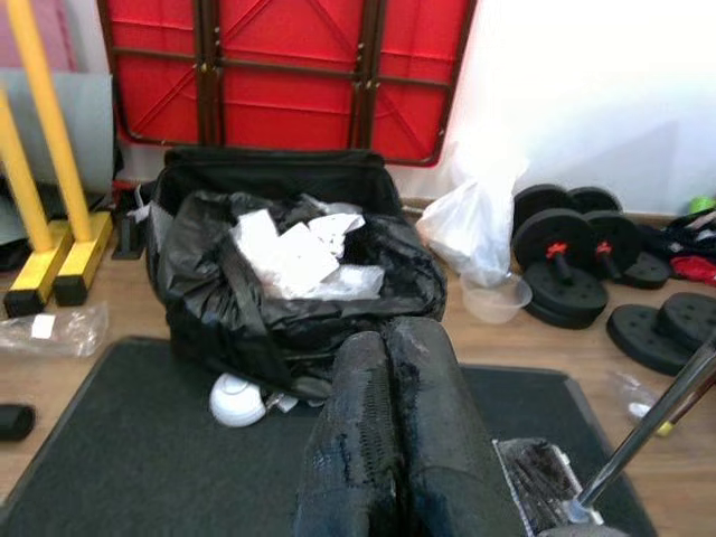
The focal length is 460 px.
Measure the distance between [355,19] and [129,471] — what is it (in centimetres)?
102.5

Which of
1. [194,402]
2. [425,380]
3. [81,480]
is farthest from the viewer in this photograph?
[194,402]

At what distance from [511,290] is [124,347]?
0.890m

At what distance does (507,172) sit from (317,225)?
0.575 metres

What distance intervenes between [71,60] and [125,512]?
1.011 meters

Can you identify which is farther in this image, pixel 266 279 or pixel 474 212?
pixel 474 212

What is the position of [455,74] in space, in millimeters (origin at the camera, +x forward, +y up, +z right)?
(1164, 493, 238)

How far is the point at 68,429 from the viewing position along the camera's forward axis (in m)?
0.728

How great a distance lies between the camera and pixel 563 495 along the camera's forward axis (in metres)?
0.661

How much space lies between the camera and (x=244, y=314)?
70.4cm

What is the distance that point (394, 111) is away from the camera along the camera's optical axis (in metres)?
1.208

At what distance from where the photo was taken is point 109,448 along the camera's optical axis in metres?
0.707

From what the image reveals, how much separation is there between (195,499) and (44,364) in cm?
41.0

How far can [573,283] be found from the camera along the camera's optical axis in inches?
45.13

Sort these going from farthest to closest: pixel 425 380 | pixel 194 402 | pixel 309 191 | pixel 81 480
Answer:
pixel 309 191
pixel 194 402
pixel 81 480
pixel 425 380

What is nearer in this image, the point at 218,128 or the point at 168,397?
the point at 168,397

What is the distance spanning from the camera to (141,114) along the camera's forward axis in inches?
45.00

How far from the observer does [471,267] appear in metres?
1.196

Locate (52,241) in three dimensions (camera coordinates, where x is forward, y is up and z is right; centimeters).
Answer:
(101.6, 5.9, -69.3)

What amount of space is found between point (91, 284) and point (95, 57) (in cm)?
56.2

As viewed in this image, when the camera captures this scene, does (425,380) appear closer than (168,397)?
Yes

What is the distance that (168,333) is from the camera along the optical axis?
0.921 m

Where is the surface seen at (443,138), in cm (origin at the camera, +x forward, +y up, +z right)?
(125.0, 35.4, 22.1)
